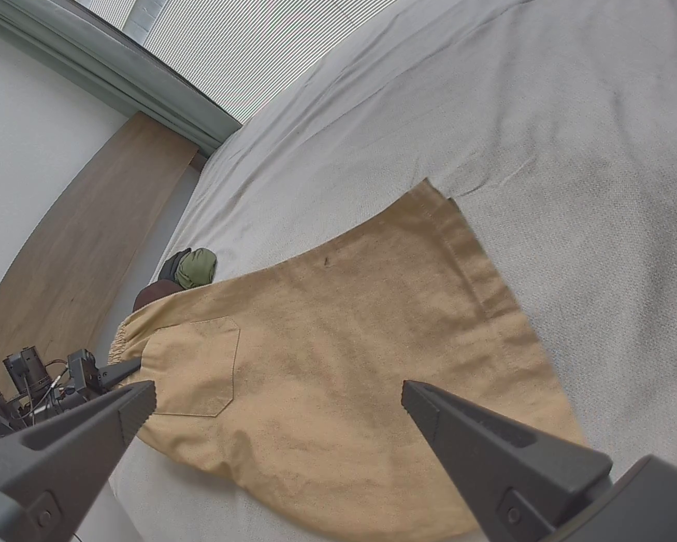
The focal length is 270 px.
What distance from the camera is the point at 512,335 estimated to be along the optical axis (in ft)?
0.552

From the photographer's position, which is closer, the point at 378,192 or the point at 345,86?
the point at 378,192

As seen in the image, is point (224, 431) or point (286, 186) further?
point (286, 186)

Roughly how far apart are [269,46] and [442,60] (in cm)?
97.7

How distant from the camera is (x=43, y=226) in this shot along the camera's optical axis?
1.877 feet

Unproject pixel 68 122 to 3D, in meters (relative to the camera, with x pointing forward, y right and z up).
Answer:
(0.719, -1.211, 0.686)

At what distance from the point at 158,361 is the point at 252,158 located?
2.031 feet

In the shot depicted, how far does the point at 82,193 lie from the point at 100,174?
0.123m

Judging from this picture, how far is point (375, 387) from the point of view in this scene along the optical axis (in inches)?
8.11

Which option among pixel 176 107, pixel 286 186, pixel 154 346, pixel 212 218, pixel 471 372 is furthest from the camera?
pixel 176 107

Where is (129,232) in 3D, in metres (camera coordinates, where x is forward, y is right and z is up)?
(0.847, -0.815, 0.142)

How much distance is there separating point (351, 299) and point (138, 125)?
55.86 inches

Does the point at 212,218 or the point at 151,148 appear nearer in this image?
the point at 212,218

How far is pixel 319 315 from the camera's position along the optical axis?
268 mm

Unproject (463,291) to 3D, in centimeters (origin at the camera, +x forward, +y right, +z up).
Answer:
(20.2, 9.5, -1.6)

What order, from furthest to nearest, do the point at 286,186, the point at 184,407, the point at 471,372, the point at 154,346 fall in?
1. the point at 286,186
2. the point at 154,346
3. the point at 184,407
4. the point at 471,372

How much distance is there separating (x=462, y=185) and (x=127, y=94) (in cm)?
148.3

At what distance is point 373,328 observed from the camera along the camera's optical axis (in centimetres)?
23.4

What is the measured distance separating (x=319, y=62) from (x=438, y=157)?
34.38 inches

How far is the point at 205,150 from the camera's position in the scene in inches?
48.55

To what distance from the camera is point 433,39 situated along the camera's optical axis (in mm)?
393

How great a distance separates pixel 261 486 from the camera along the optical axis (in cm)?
17.9

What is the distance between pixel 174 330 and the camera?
0.311 metres
